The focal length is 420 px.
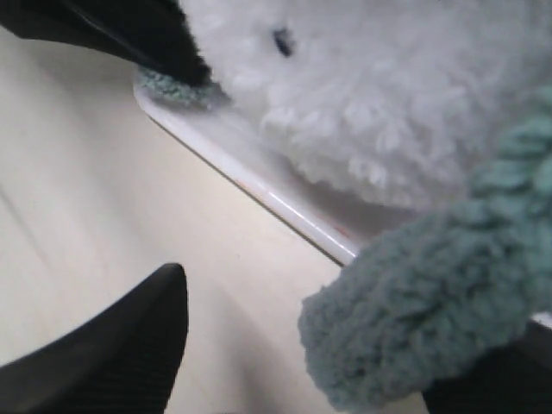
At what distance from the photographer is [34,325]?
0.18m

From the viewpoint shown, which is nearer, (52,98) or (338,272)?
(338,272)

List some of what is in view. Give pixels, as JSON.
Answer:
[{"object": "black button", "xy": [282, 40]}]

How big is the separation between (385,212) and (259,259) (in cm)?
5.0

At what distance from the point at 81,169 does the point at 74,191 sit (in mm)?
12

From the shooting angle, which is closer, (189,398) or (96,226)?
(189,398)

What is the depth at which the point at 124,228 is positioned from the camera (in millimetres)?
186

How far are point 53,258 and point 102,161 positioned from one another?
0.161 feet

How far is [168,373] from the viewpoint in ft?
0.32

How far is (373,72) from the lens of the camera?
0.08m

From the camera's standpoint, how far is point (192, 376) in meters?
0.15

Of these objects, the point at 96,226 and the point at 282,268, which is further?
the point at 96,226

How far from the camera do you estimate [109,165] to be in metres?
0.20

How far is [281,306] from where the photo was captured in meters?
0.15

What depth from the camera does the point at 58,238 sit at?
196 millimetres

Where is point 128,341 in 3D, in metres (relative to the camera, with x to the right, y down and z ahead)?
(-0.026, 0.027, 0.075)

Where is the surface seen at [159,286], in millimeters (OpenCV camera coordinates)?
(-27, 22, 99)

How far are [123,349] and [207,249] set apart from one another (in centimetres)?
9.8
